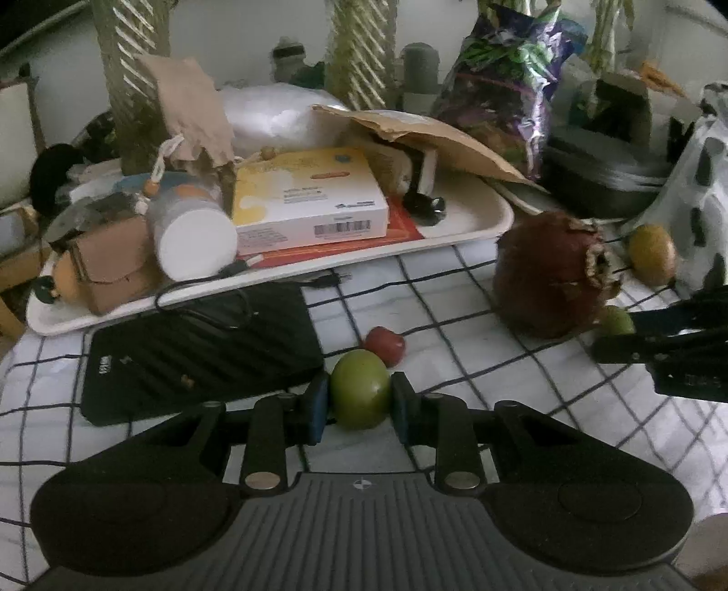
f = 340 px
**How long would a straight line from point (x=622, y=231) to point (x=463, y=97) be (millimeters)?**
225 mm

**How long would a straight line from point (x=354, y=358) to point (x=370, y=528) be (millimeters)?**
96 mm

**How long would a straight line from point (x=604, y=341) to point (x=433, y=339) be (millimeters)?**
114 mm

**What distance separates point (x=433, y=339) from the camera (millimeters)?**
189 mm

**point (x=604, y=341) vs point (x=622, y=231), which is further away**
point (x=622, y=231)

